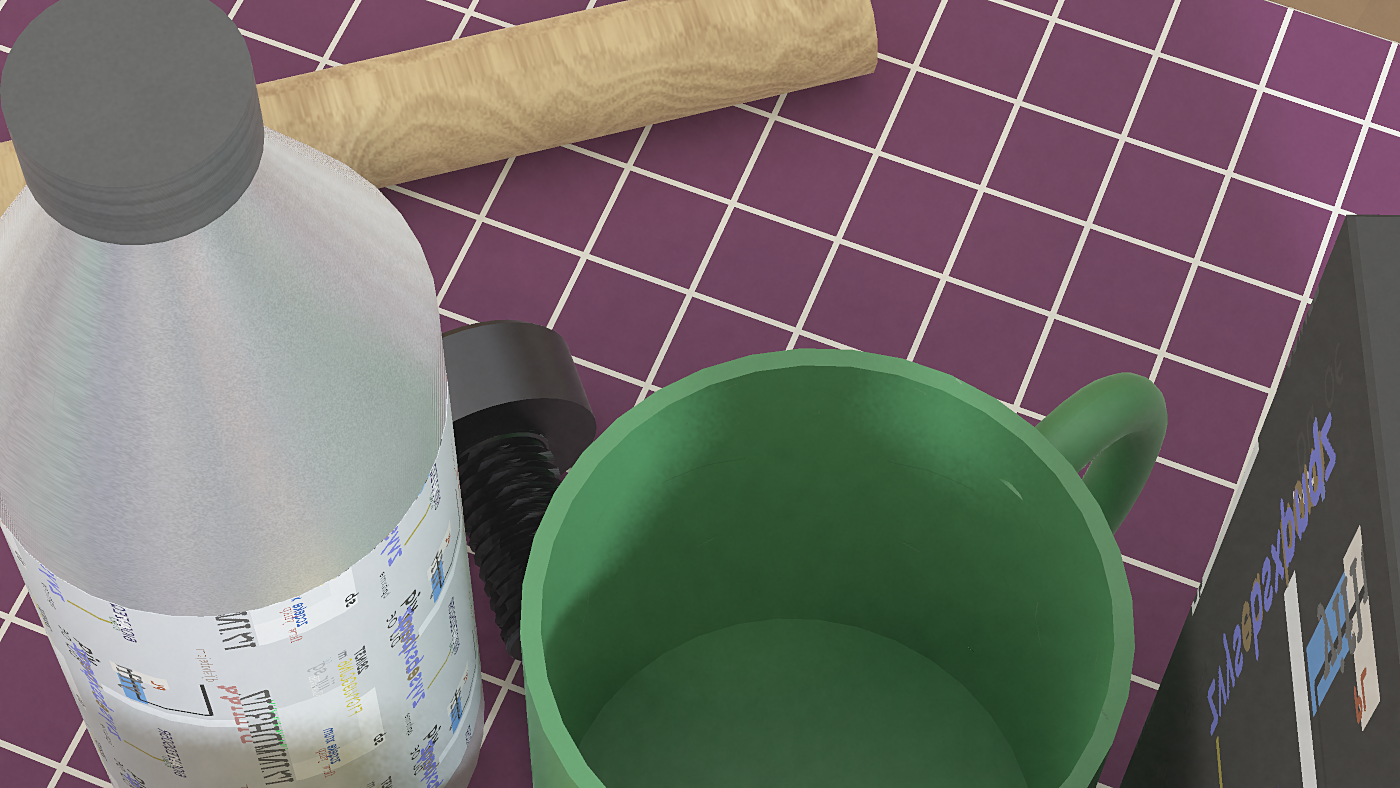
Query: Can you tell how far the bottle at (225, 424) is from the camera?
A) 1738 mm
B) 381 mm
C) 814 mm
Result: B
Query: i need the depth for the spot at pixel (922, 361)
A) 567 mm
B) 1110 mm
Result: A
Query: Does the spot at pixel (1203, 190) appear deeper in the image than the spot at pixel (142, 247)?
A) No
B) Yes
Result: B
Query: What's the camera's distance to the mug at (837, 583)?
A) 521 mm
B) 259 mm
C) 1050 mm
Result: A
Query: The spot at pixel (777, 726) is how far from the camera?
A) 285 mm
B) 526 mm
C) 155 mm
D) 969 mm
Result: B
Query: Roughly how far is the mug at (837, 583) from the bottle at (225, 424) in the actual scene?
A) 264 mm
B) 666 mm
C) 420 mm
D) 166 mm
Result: D
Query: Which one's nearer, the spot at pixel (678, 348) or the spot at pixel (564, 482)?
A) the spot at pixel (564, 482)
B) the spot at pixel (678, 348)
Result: A
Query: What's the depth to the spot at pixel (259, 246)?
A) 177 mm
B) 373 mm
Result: B
